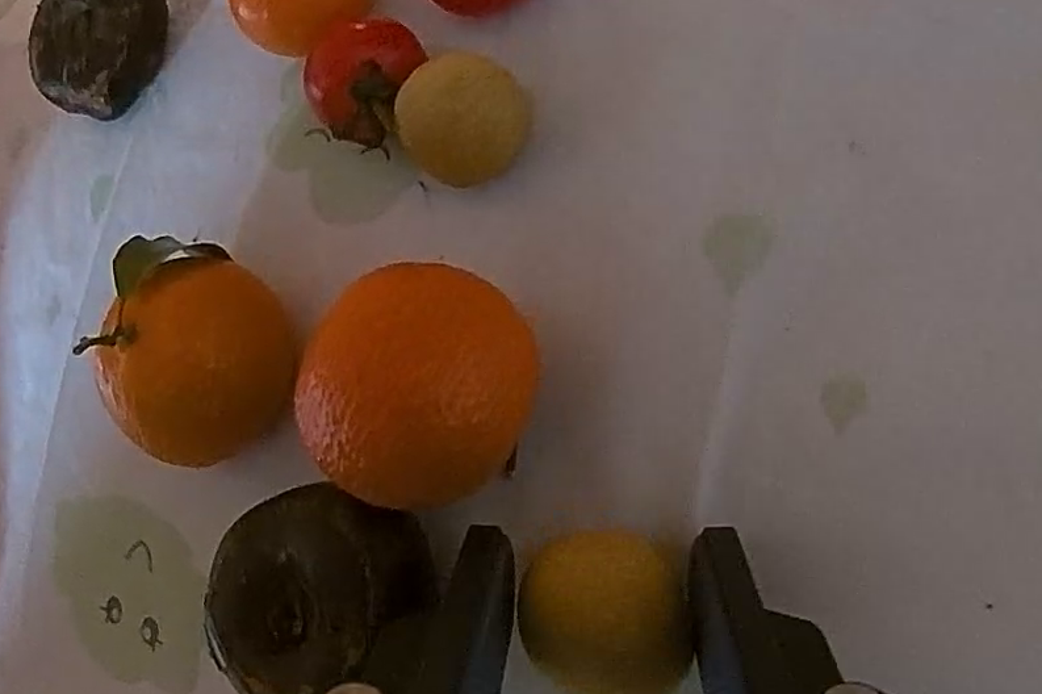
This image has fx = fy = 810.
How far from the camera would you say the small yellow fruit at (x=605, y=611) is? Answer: Approx. 112 mm.
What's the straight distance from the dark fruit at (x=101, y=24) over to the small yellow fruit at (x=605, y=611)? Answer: Approx. 197 mm.
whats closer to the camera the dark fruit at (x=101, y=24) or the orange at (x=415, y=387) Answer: The orange.
